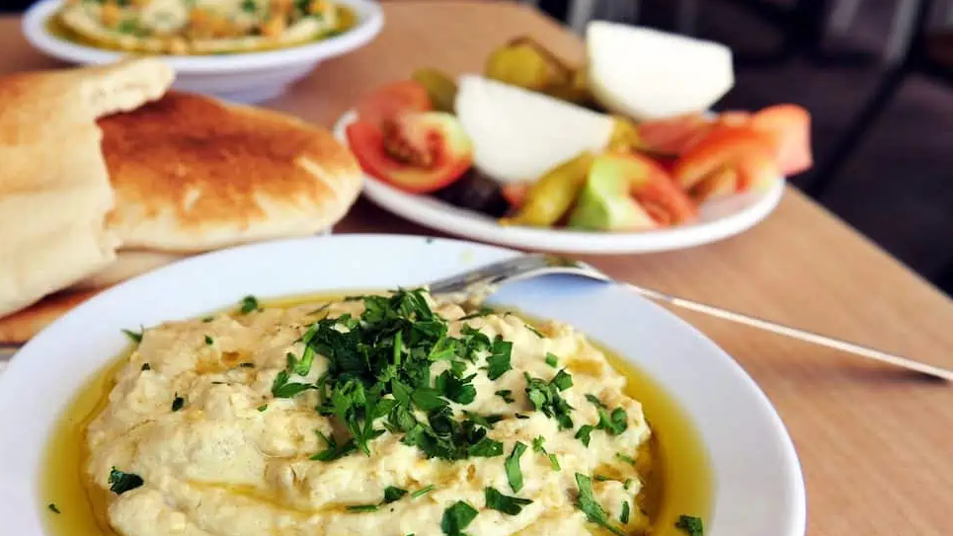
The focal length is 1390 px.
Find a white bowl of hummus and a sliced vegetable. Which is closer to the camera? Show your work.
White bowl of hummus: pixel (374, 507), depth: about 35.9 cm
Sliced vegetable: pixel (629, 195), depth: about 56.1 cm
Depths: 35.9 < 56.1
Answer: white bowl of hummus
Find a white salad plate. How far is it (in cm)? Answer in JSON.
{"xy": [576, 239], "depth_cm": 52.6}
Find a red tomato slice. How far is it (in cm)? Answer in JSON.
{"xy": [413, 150], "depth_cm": 57.9}
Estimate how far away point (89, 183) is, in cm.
48.3
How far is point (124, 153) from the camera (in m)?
0.506
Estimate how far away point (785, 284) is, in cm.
55.0
